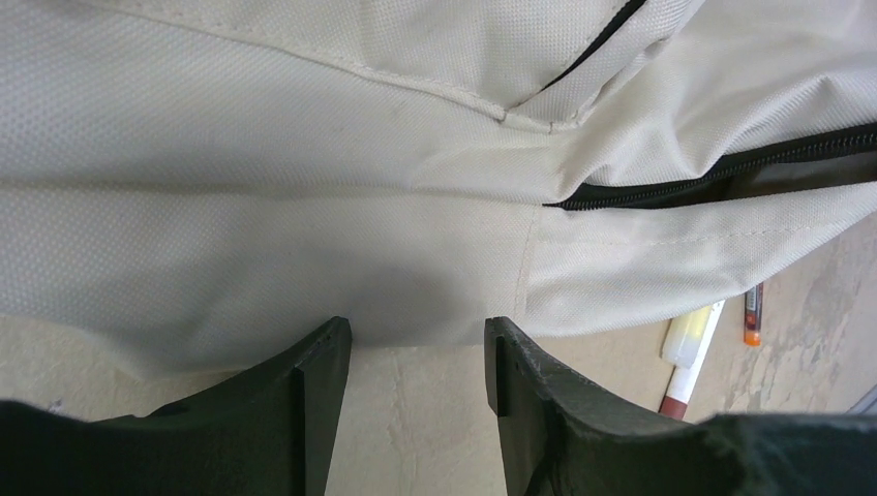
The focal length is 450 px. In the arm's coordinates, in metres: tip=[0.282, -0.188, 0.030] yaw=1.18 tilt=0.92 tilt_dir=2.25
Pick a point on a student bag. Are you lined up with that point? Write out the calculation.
Student bag: pixel (311, 207)
Spot straight below the gripper: (403, 319)
Offset right in the picture ≈ -0.035 m
Offset up in the picture ≈ 0.038 m
Picture right, in the arm's axes = (cos(yaw), sin(yaw)) = (cos(1.18), sin(1.18)) = (0.381, 0.925)
Picture up, in the arm's axes = (-sin(yaw), cos(yaw)) = (-0.925, 0.381)
Move = offset right × picture right + offset up × picture up = -0.035 × (0.381, 0.925) + 0.038 × (-0.925, 0.381) = (-0.048, -0.018) m
New position = tip + move = (0.282, -0.188) + (-0.048, -0.018) = (0.234, -0.206) m
Length of the move = √((-0.048)² + (-0.018)²) = 0.051 m
Lined up (within 0.02 m)? 0.051 ≥ 0.02, so no
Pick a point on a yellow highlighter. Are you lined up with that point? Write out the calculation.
Yellow highlighter: pixel (692, 335)
Spot straight below the gripper: (403, 319)
Offset right in the picture ≈ 0.195 m
Offset up in the picture ≈ -0.031 m
Picture right, in the arm's axes = (cos(yaw), sin(yaw)) = (cos(1.18), sin(1.18)) = (0.381, 0.925)
Picture up, in the arm's axes = (-sin(yaw), cos(yaw)) = (-0.925, 0.381)
Move = offset right × picture right + offset up × picture up = 0.195 × (0.381, 0.925) + (-0.031) × (-0.925, 0.381) = (0.103, 0.169) m
New position = tip + move = (0.282, -0.188) + (0.103, 0.169) = (0.385, -0.019) m
Length of the move = √(0.103² + 0.169²) = 0.198 m
Lined up (within 0.02 m)? 0.198 ≥ 0.02, so no
